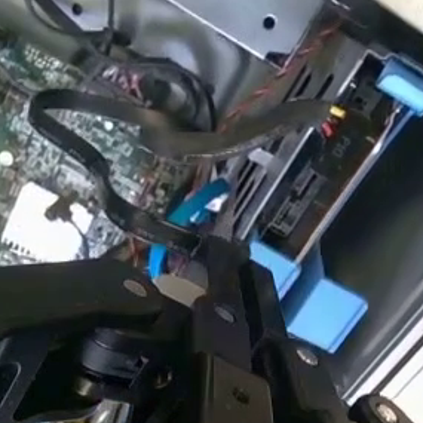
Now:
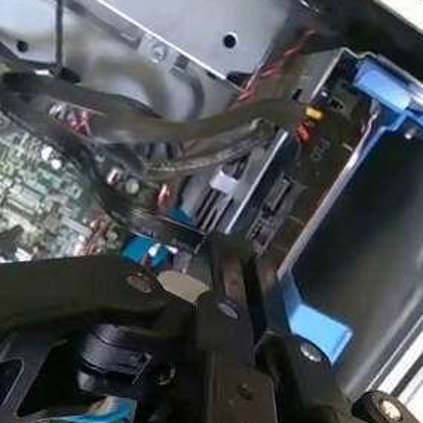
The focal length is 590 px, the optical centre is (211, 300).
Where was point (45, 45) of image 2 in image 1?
[98, 8]
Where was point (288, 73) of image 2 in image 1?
[325, 52]
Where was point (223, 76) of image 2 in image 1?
[262, 56]
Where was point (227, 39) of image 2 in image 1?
[267, 20]
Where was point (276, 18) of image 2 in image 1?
[313, 3]
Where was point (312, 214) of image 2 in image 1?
[335, 199]
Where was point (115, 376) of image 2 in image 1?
on the gripper
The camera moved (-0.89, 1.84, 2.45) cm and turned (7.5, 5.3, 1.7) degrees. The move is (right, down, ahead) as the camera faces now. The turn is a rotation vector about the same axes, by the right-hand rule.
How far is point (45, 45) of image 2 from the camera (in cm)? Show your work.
Match in image 1: (98, 8)
Lens distortion: small
Without the rotation = (98, 8) rotated by (-7.5, -5.3, -1.7) degrees = (41, 98)
Shift in y = 98 - 45 = 53 px
Pixels from centre = 98 - 300 = -202 px
Depth = (focal length · move down - pixels from centre · move ahead) / shift = (590 · 1.84 - (-202) · 2.45) / 53 = (1085.6 - (-494.9)) / 53 = 1580.5 / 53 = 29.8 cm
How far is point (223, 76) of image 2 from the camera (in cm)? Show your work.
Match in image 1: (262, 56)
Lens distortion: small
Without the rotation = (262, 56) rotated by (-7.5, -5.3, -1.7) degrees = (200, 142)
Shift in y = 142 - 76 = 66 px
Pixels from centre = 142 - 300 = -158 px
Depth = (focal length · move down - pixels from centre · move ahead) / shift = (590 · 1.84 - (-158) · 2.45) / 66 = (1085.6 - (-387.1)) / 66 = 1472.7 / 66 = 22.3 cm
